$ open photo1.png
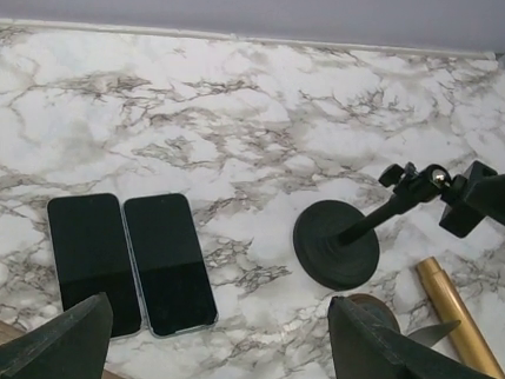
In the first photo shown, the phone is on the left.
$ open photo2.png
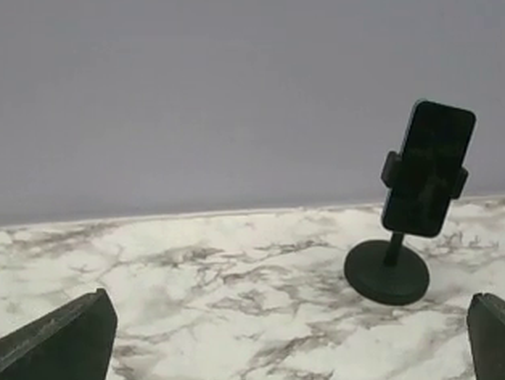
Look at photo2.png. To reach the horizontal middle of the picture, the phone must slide left.
